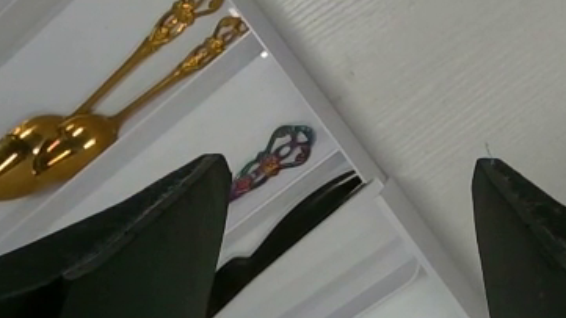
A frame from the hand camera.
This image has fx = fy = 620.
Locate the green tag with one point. I can't spot any green tag.
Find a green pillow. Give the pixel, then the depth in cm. I can't tell, because I don't see any green pillow.
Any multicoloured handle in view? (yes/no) Yes.
